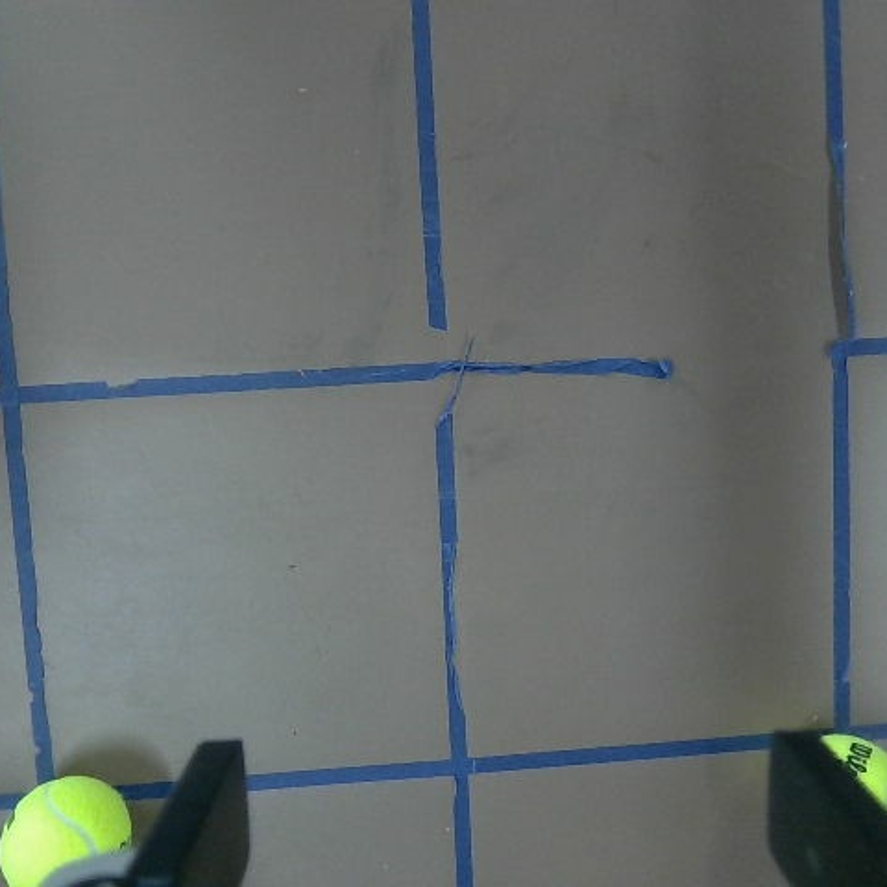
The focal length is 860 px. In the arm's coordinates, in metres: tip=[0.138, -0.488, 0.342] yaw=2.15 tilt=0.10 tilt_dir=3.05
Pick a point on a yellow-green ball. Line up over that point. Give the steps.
Yellow-green ball: pixel (65, 832)
Spot straight below the gripper: (427, 531)
Error right in the image ≈ -0.195 m
Error up in the image ≈ -0.148 m
Image right, in the arm's axes = (cos(yaw), sin(yaw)) = (cos(2.15), sin(2.15)) = (-0.547, 0.837)
Image up, in the arm's axes = (-sin(yaw), cos(yaw)) = (-0.837, -0.547)
Move = error right × image right + error up × image up = -0.195 × (-0.547, 0.837) + (-0.148) × (-0.837, -0.547) = (0.231, -0.082) m
Target = tip + move = (0.138, -0.488) + (0.231, -0.082) = (0.369, -0.570) m
Distance to move = √(0.231² + (-0.082)²) = 0.245 m
Lined up to begin with (within 0.02 m)? 0.245 ≥ 0.02, so no
